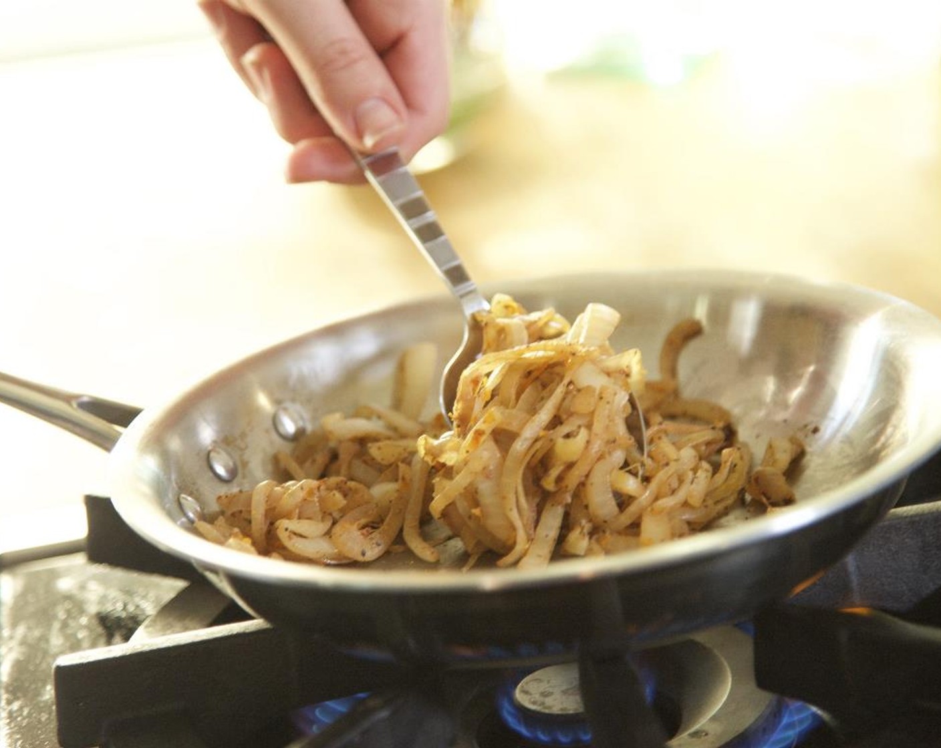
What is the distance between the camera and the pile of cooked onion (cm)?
53.9cm
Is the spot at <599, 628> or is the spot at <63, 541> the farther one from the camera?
The spot at <63, 541>
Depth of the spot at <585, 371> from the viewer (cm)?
54.9cm
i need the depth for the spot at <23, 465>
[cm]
72.4cm
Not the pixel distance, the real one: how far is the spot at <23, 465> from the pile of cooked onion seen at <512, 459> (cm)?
26.4cm
